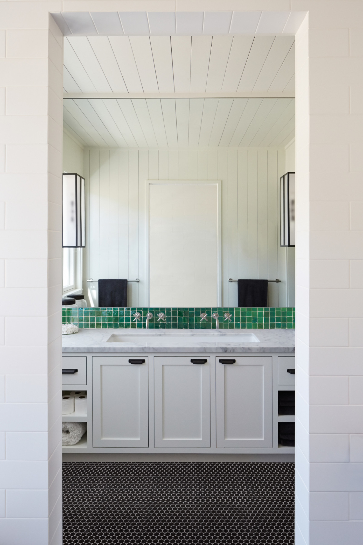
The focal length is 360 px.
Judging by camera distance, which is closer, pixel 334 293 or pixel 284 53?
pixel 334 293

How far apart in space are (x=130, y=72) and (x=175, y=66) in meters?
0.29

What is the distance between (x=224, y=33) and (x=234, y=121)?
1.29 meters

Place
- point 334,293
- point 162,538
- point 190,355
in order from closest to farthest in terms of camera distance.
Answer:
point 334,293
point 162,538
point 190,355

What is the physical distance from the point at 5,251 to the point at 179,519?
1625 mm

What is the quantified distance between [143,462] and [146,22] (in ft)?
8.05

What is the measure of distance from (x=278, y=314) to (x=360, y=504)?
5.25 ft

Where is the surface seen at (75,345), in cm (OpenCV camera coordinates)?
(-70, 48, 235)

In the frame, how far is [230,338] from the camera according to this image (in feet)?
8.62

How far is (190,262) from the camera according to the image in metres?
2.58

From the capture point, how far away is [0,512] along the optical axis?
1.18 meters

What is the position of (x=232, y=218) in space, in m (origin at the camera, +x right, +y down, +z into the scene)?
(0.37, -0.39, 2.59)

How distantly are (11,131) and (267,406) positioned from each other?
2.11m

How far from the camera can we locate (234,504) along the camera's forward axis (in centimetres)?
197

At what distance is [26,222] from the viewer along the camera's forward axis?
1.17 metres

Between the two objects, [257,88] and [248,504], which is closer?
[248,504]

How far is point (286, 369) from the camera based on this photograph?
2336 mm

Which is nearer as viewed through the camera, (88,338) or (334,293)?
(334,293)

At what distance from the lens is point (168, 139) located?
255cm

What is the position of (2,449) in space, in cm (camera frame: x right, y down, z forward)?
(-60, 59, 118)

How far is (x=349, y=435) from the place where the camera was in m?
1.17

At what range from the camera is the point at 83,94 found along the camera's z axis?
2438 millimetres

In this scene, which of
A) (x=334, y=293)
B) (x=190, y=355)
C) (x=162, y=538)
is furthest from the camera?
(x=190, y=355)
